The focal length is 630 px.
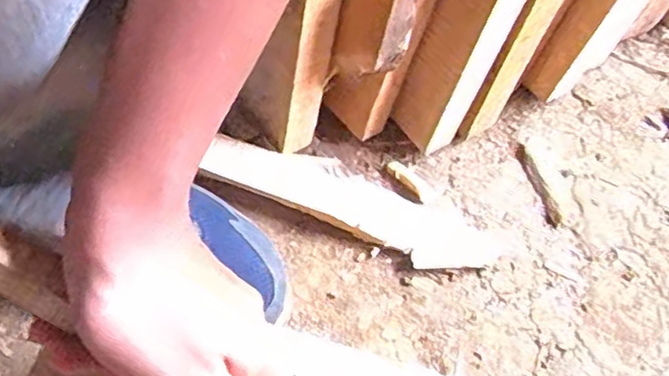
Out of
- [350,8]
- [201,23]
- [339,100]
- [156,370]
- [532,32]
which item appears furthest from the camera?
[339,100]

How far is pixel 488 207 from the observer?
1.735 feet

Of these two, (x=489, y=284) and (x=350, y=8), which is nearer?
(x=350, y=8)

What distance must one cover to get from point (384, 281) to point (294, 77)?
0.176 meters

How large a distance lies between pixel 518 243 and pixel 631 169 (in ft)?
0.442

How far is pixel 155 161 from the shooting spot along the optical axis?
0.694 ft

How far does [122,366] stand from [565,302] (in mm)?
378

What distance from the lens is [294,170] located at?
0.503m

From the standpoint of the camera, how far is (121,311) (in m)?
0.227

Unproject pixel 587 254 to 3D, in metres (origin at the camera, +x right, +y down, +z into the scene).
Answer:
(0.210, 0.055, 0.520)

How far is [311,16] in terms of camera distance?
0.397m

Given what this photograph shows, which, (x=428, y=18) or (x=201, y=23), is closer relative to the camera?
(x=201, y=23)

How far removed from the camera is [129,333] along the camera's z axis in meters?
0.227

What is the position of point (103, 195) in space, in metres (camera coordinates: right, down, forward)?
(-0.079, 0.002, 0.214)

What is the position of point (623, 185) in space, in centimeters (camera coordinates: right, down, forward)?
(25.3, -0.3, 54.7)

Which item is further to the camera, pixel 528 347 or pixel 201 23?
pixel 528 347

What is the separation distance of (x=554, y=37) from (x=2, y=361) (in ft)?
1.636

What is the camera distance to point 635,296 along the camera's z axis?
507mm

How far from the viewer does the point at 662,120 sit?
0.582 m

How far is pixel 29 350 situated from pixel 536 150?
438mm

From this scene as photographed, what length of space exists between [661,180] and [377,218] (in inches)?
10.30

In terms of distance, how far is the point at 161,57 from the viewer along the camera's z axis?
0.651 ft

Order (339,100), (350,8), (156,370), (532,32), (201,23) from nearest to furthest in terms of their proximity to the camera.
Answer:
(201,23), (156,370), (350,8), (532,32), (339,100)
